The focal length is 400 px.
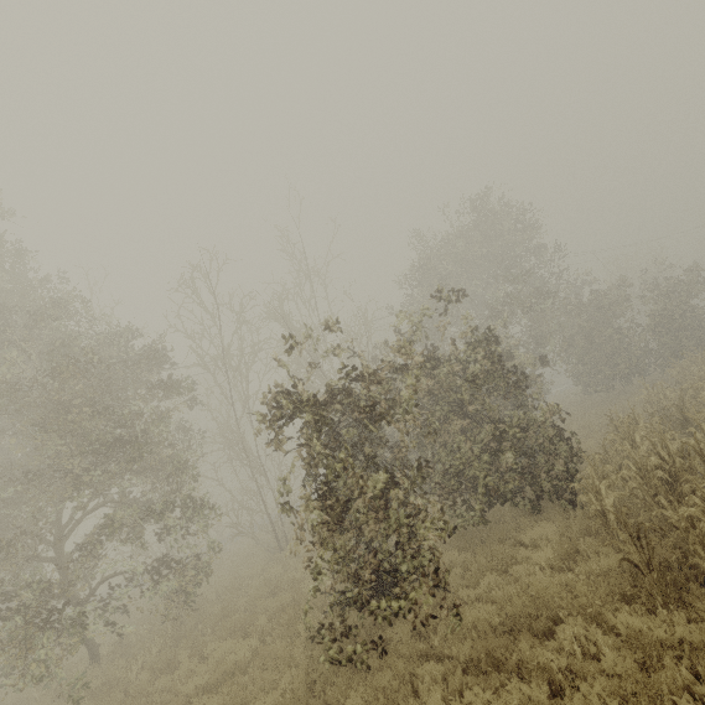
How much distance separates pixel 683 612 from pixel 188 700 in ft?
30.1

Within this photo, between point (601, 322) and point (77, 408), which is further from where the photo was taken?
point (601, 322)

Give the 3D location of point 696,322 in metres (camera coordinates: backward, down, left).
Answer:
(-21.89, -1.69, -19.53)

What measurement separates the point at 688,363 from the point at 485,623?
1538cm

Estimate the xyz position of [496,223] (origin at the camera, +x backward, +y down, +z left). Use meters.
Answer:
(-22.96, -7.59, -8.51)

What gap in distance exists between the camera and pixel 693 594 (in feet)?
18.0

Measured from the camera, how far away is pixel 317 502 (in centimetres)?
624

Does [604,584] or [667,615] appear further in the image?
[604,584]

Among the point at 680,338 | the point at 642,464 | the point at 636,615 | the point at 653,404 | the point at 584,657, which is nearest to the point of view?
the point at 636,615

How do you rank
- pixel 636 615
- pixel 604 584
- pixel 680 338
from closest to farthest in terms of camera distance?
pixel 636 615
pixel 604 584
pixel 680 338

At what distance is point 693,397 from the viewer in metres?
12.7

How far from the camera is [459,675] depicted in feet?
18.6

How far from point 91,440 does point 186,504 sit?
11.2 ft

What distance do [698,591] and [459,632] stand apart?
11.2 ft

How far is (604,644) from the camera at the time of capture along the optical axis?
5.15 meters

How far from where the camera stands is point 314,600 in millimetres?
10177

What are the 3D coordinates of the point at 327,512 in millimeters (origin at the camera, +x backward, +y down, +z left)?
(-6352, 2528, 376)

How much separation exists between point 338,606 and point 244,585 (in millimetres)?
9513

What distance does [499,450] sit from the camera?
9.68 m

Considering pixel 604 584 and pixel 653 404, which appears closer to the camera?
pixel 604 584

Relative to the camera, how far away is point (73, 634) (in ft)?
30.9

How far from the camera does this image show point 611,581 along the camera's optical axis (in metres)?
5.99

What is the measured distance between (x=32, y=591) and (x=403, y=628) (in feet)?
29.1
